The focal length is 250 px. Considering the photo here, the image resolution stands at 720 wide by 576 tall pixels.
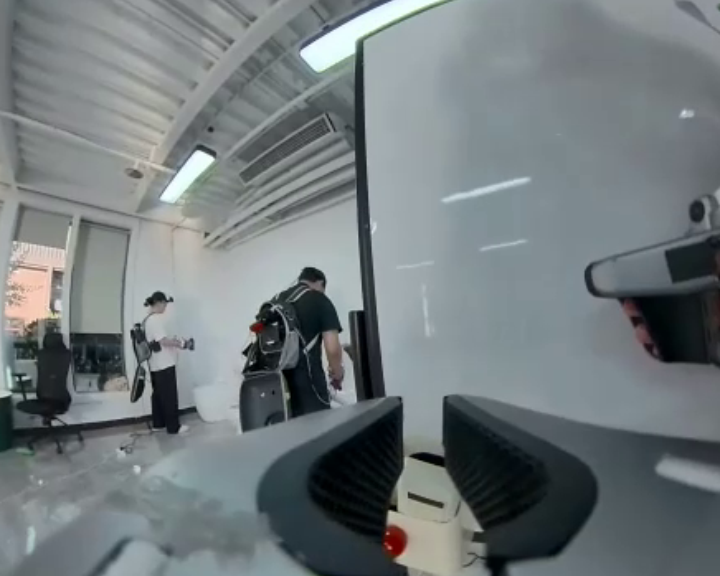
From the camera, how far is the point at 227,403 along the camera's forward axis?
280.6cm

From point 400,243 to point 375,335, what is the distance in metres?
0.126

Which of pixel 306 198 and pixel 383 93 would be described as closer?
pixel 383 93

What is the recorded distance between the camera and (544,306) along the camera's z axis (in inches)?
8.79

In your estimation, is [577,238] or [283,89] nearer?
[577,238]

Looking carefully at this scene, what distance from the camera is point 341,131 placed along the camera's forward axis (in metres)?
1.721

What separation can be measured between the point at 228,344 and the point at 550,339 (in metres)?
3.590

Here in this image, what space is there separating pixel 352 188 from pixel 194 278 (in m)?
2.511

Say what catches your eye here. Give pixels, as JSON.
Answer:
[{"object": "box", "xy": [433, 510]}]

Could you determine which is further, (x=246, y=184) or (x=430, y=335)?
(x=246, y=184)

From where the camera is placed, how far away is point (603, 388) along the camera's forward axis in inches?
7.08

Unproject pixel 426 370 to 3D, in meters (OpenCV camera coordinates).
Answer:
(0.079, 0.103, 0.293)

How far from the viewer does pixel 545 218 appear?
221 mm

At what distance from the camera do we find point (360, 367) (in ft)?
1.076

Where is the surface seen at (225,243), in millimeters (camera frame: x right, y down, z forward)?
(-1880, -586, 3358)

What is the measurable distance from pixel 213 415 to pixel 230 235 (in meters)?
2.136

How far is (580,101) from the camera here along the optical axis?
18.0 centimetres

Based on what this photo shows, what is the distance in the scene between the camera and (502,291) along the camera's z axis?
250 mm
